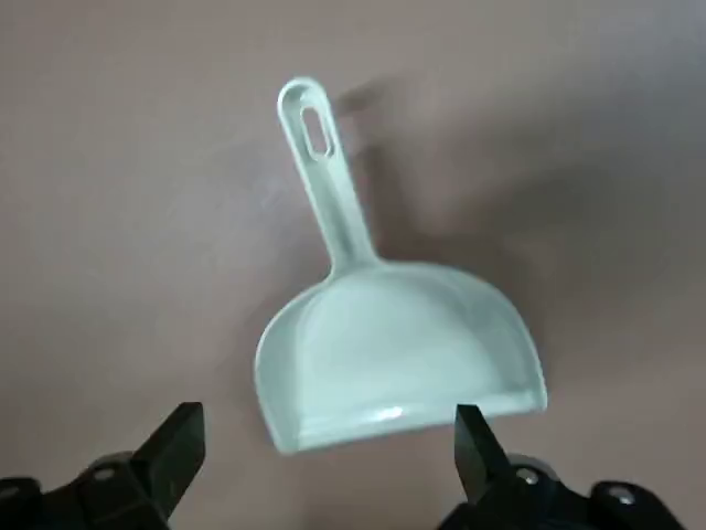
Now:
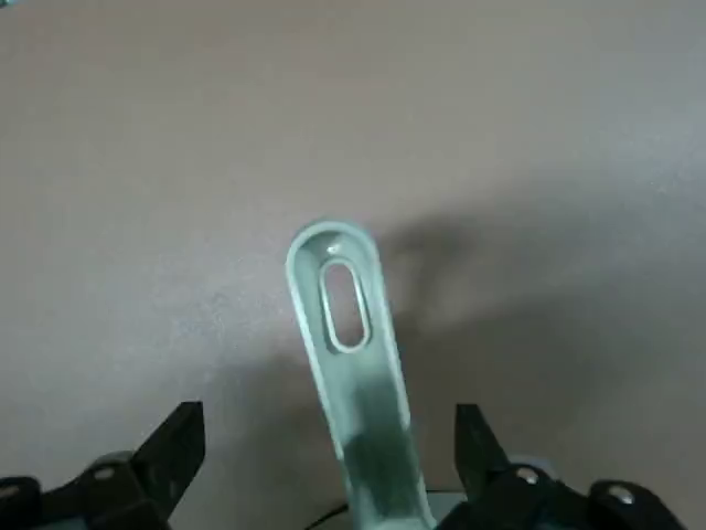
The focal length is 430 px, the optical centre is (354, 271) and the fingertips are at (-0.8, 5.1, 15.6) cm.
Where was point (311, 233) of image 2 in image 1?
[289, 87]
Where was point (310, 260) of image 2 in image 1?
[292, 100]
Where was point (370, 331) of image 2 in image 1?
[331, 147]
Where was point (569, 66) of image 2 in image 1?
out of view
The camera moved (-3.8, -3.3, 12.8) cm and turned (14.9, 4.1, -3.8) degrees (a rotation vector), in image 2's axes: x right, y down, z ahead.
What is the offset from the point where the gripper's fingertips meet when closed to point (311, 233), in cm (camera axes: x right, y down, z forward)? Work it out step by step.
Same point in image 1: (289, 87)
Lens distortion: small
With the camera's turn undone = (289, 87) rotated by (-14.9, -4.1, 3.8) degrees = (271, 203)
Disparity in x = 271 - 311 = -40 px
Pixels from centre = 271 - 354 = -83 px
Depth = (focal length × move right - pixels from centre × move ahead) / disparity = (430 × (-3.8) - (-83) × 12.8) / (-40) = (-1634 - (-1062.4)) / (-40) = -571.6 / (-40) = 14.3 cm
Right of the camera = (x - centre x) × depth / focal length = (311 - 354) × 14.3 / 430 = -1.4 cm
Down from the camera = (y - centre y) × depth / focal length = (233 - 271) × 14.3 / 430 = -1.3 cm
From the fingertips = (right, down, depth) - fingertips = (-1.4, -1.3, 14.3) - (-0.8, 5.1, 15.6) = (-0.6, -6.4, -1.3) cm
Is that point where the fingertips would close? no
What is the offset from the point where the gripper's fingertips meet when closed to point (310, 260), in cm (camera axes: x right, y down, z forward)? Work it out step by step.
Same point in image 1: (292, 100)
Lens distortion: small
With the camera's turn undone = (292, 100) rotated by (-14.9, -4.1, 3.8) degrees = (273, 214)
Disparity in y = 214 - 260 = -46 px
Pixels from centre = 214 - 271 = -57 px
Depth = (focal length × move down - pixels from centre × move ahead) / disparity = (430 × (-3.3) - (-57) × 12.8) / (-46) = (-1419 - (-729.6)) / (-46) = -689.4 / (-46) = 15.0 cm
Right of the camera = (x - centre x) × depth / focal length = (310 - 354) × 15.0 / 430 = -1.5 cm
Down from the camera = (y - centre y) × depth / focal length = (260 - 271) × 15.0 / 430 = -0.4 cm
From the fingertips = (right, down, depth) - fingertips = (-1.5, -0.4, 15.0) - (-0.8, 5.1, 15.6) = (-0.7, -5.5, -0.6) cm
Is that point where the fingertips would close? no
